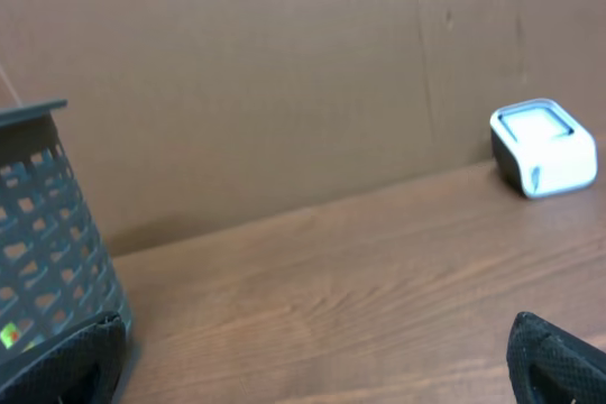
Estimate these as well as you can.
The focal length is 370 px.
Is the gripper currently to the right of the grey basket @ column 35, row 282, so that it must move left?
Answer: Yes.
In the direction the gripper is pointing, how far off is the grey basket @ column 35, row 282 (centimeters)? Number only.
Answer: 14.9
